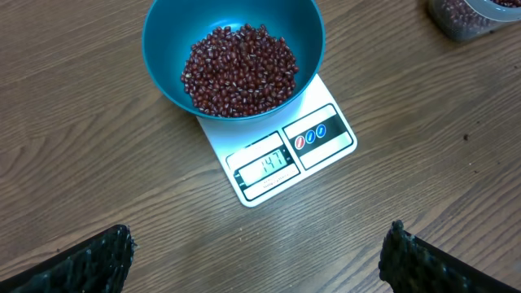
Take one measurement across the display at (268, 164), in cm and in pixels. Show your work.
Physical size ≈ 5.2 cm
Opposite edges: (243, 178), (283, 156)
Size in pixels = √((283 - 243)² + (178 - 156)²) = 46 px
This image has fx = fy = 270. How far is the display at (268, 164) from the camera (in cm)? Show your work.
Distance from the camera = focal length · physical size / size in pixels = 270 · 5.2 / 46 = 30.5 cm
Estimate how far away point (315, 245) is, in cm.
29.3
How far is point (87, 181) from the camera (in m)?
0.306
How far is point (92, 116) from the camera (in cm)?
32.6
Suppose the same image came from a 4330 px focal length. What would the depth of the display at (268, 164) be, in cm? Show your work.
Distance from the camera = focal length · physical size / size in pixels = 4330 · 5.2 / 46 = 489.5 cm
